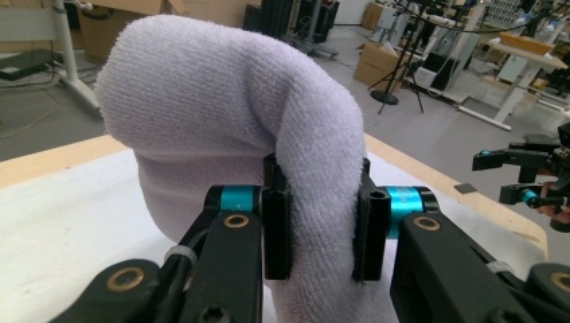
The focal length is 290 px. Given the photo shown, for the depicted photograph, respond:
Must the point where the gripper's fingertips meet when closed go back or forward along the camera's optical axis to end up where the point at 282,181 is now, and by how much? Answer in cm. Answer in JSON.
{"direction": "back", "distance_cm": 3.2}

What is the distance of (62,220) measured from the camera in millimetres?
284

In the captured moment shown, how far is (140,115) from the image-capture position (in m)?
0.091

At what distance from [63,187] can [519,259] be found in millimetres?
567

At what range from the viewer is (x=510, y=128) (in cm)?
284.3

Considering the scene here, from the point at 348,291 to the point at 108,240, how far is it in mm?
273

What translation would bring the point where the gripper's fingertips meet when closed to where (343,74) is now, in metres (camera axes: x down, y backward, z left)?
(-0.922, -2.964, -0.604)

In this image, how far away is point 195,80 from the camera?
0.287 feet

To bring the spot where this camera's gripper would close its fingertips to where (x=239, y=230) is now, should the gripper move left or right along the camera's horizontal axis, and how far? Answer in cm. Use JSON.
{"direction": "left", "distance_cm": 2.0}

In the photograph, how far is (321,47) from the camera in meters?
3.534

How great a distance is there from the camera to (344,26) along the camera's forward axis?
5253 millimetres

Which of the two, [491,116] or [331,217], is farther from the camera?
[491,116]

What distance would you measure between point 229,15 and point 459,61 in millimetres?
2475

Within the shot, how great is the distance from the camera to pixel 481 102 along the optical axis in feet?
11.095

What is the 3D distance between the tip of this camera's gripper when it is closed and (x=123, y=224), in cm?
25.8

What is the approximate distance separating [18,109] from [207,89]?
188.5 cm

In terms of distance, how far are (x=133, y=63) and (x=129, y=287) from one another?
6.5 centimetres

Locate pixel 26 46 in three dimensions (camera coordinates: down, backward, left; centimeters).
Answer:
(-72.2, -182.2, 162.8)

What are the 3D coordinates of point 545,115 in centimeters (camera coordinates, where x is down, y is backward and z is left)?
(-57.6, -360.0, -323.1)

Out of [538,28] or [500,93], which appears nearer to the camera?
[538,28]

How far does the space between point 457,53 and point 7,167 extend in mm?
3635

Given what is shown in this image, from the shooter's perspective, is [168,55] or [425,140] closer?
[168,55]

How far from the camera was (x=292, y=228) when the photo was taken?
8.1 cm

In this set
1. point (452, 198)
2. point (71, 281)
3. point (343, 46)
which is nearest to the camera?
point (71, 281)

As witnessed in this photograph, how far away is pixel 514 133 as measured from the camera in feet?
9.133

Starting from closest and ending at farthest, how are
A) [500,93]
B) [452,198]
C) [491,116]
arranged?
[452,198] < [491,116] < [500,93]

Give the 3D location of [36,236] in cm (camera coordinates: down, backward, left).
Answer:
(6.8, -26.5, 22.7)
